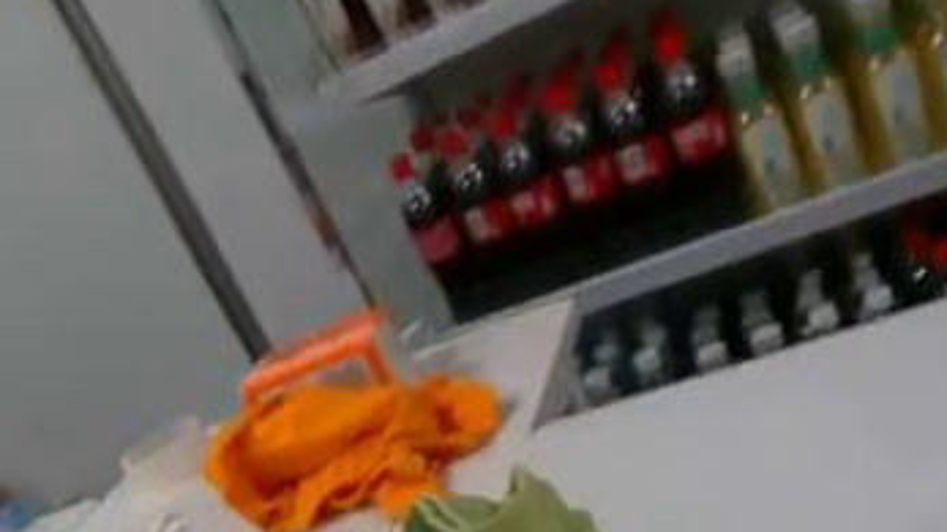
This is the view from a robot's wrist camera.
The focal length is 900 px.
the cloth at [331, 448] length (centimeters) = 24.0
